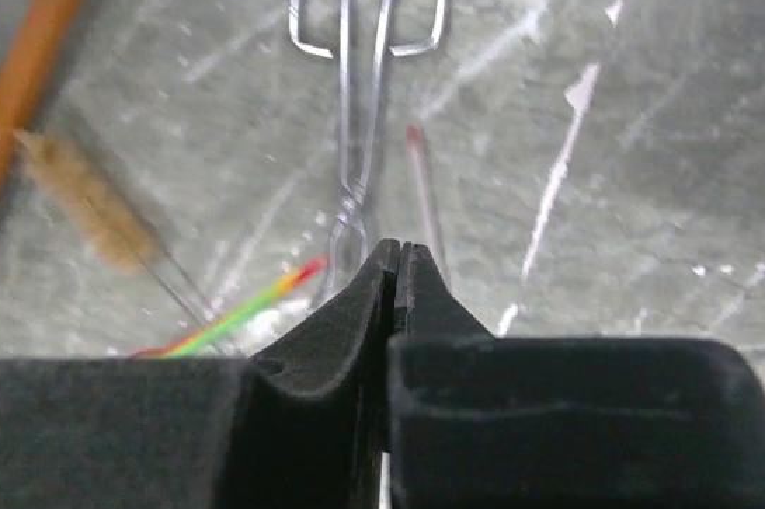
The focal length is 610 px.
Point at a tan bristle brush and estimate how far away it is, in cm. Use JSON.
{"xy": [59, 167], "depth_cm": 31.0}
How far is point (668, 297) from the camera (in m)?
0.261
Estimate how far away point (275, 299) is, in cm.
30.4
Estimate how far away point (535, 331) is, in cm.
27.5
